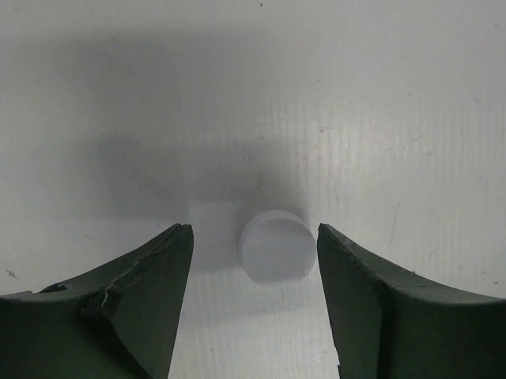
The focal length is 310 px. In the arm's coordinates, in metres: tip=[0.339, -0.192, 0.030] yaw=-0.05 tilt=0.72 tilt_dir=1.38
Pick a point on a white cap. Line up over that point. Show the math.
White cap: pixel (277, 244)
Going straight down, the gripper lands at: (252, 227)
Offset right in the picture ≈ 0.012 m
Offset up in the picture ≈ -0.008 m
Picture right, in the arm's axes = (cos(yaw), sin(yaw)) = (cos(-0.05), sin(-0.05)) = (0.999, -0.050)
Picture up, in the arm's axes = (-sin(yaw), cos(yaw)) = (0.050, 0.999)
Move = offset right · picture right + offset up · picture up = 0.012 · (0.999, -0.050) + (-0.008) · (0.050, 0.999) = (0.012, -0.009) m
New position = tip + move = (0.339, -0.192) + (0.012, -0.009) = (0.351, -0.201) m
Distance to move = √(0.012² + (-0.009)²) = 0.015 m
Lined up before moving (within 0.02 m)? 0.015 < 0.02, so yes
